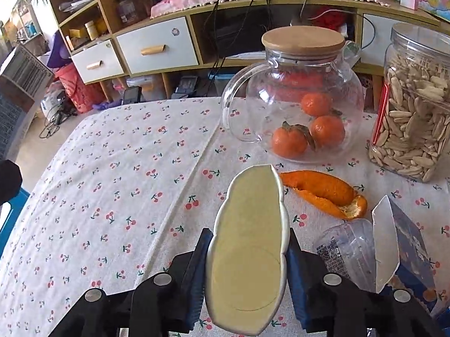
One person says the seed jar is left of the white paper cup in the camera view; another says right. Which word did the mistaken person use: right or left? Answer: left
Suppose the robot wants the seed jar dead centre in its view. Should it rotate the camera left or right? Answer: right
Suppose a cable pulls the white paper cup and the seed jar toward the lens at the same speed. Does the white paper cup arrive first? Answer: yes
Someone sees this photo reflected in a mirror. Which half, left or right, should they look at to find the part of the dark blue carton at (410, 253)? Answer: left
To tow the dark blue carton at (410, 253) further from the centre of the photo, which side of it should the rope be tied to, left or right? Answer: right
